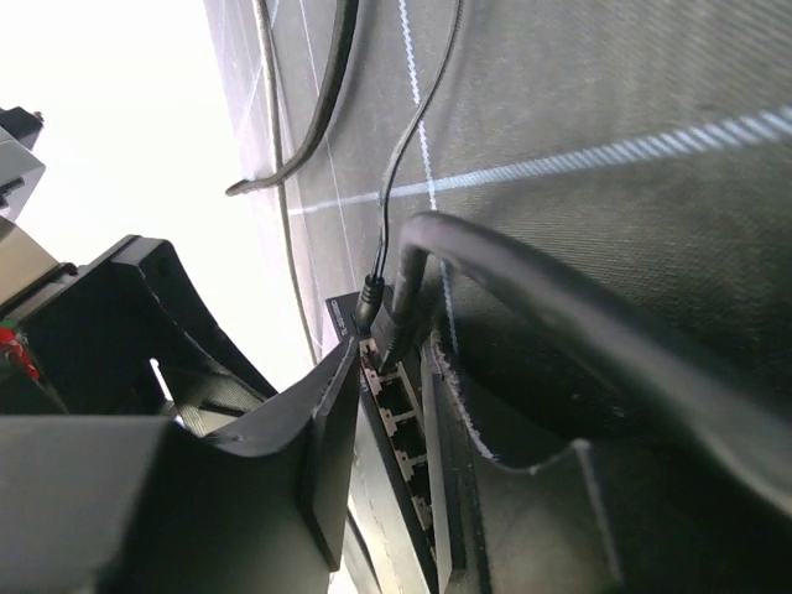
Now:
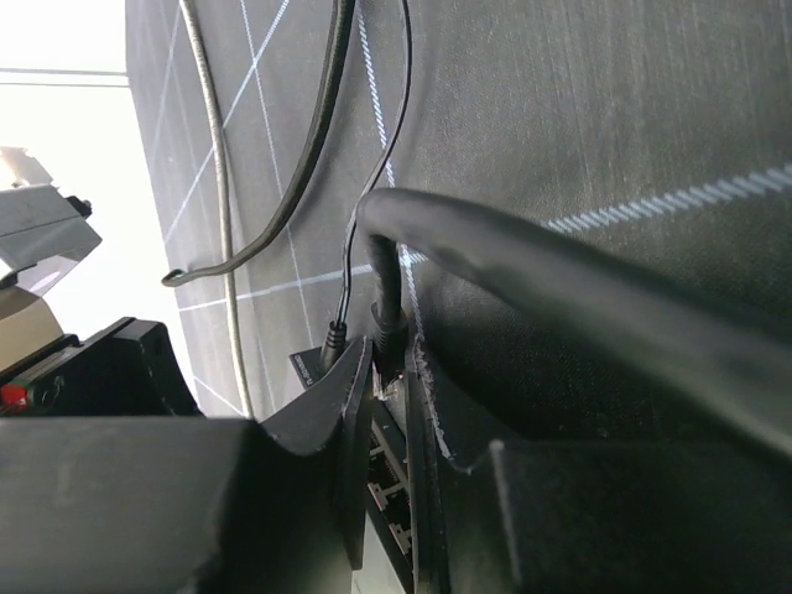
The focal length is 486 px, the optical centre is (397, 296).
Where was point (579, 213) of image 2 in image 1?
[613, 144]
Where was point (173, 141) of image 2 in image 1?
[234, 43]
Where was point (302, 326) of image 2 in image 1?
[344, 247]
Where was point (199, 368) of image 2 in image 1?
[269, 275]
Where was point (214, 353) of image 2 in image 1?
[279, 263]
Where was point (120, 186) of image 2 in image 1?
[194, 91]
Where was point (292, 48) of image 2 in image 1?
out of view
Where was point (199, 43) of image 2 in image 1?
out of view
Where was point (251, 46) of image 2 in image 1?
out of view
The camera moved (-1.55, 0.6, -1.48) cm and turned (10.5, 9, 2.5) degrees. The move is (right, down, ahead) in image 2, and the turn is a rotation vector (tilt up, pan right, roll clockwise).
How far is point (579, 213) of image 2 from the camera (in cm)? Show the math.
In image 1: (613, 144)
Lens distortion: small
Without the rotation = (613, 144) rotated by (-10.5, -9, -2.5) degrees = (516, 236)
Disparity in x = 516 - 579 = -63 px
Pixels from centre = 516 - 397 = 119 px
Depth = (focal length · move right - pixels from centre · move ahead) / disparity = (486 · (-1.55) - 119 · (-1.48)) / (-63) = (-753.3 - (-176.12)) / (-63) = -577.18 / (-63) = 9.2 cm
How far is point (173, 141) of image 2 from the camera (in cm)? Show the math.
In image 1: (234, 43)
Lens distortion: small
Without the rotation = (234, 43) rotated by (-10.5, -9, -2.5) degrees = (150, 144)
Disparity in x = 150 - 173 = -23 px
Pixels from centre = 150 - 397 = -247 px
Depth = (focal length · move right - pixels from centre · move ahead) / disparity = (486 · (-1.55) - (-247) · (-1.48)) / (-23) = (-753.3 - 365.56) / (-23) = -1118.86 / (-23) = 48.6 cm
